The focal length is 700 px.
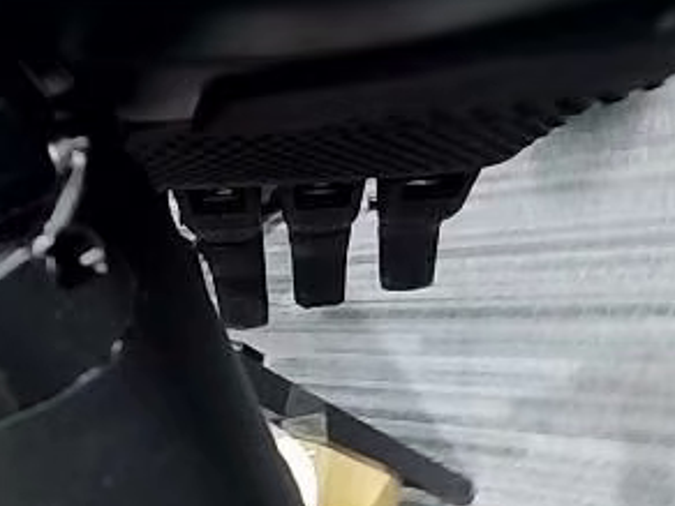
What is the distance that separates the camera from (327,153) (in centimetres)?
7.1

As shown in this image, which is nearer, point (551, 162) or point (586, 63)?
point (586, 63)

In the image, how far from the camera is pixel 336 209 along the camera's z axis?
13.0 cm

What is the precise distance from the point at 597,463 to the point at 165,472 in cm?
64.9

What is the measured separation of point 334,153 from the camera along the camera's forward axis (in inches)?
2.81

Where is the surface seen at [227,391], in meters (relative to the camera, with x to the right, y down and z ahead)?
(-0.011, 0.013, 0.067)

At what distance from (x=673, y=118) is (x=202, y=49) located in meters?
0.799

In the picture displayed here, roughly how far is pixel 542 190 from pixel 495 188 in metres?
0.053

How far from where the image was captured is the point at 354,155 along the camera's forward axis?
72 millimetres

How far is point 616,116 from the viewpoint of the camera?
80.3cm

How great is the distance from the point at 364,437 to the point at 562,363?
0.233 m

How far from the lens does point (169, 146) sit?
6.4cm

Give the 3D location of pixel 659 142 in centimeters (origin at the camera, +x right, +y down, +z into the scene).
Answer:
(30.8, -10.1, 76.3)

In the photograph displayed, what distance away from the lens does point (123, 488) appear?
0.193 ft

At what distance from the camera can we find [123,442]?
5.8 centimetres

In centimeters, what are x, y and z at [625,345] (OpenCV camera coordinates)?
(25.9, 8.7, 67.6)

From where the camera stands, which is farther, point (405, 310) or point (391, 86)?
point (405, 310)

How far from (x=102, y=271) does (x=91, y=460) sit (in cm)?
1.7

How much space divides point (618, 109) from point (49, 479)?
825 millimetres

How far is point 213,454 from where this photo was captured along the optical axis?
6.5 cm

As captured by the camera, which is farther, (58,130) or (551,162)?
(551,162)
